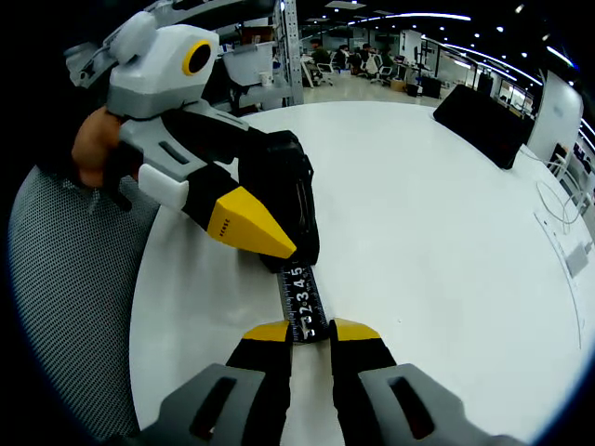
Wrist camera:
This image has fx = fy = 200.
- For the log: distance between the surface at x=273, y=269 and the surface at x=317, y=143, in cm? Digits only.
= 20.8
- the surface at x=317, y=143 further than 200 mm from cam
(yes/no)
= yes
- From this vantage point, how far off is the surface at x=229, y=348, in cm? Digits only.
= 11.4
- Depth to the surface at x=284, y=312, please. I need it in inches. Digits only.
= 5.0
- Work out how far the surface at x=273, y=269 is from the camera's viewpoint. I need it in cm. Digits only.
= 14.5
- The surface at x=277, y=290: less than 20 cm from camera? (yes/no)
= yes
